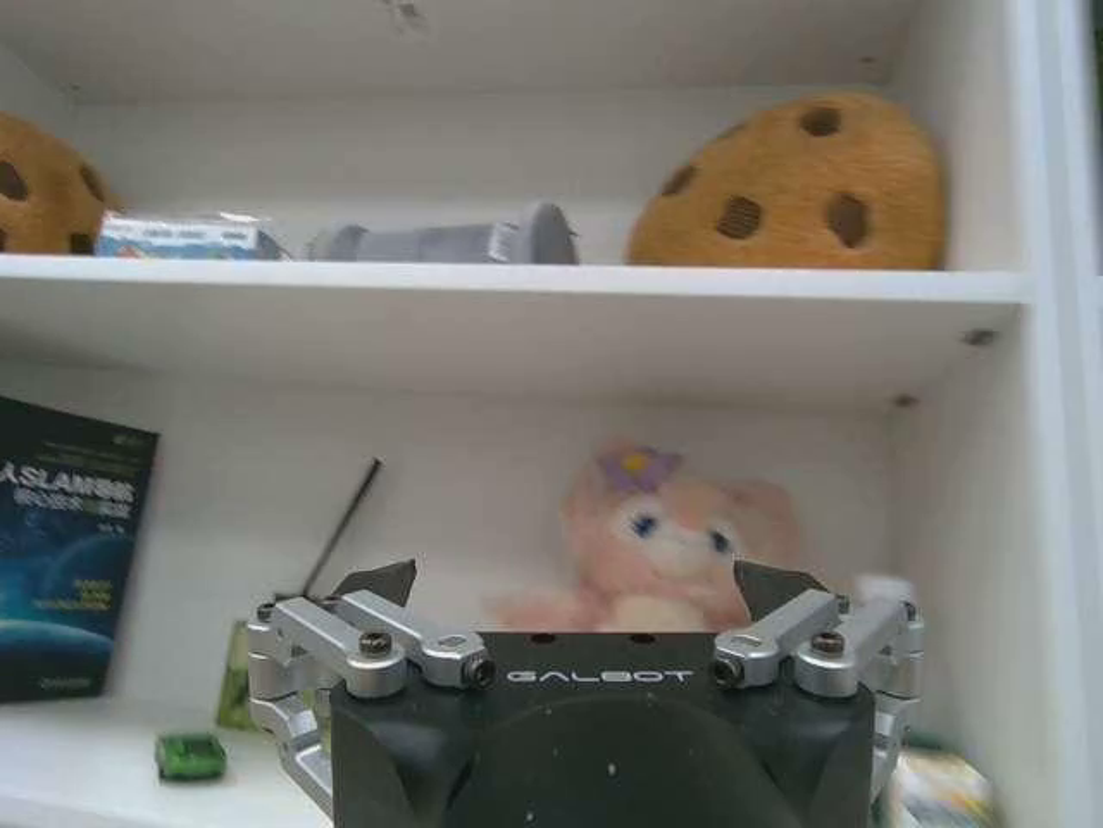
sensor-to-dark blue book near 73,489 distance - 4 inches
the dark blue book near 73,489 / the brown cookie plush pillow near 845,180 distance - 4 inches
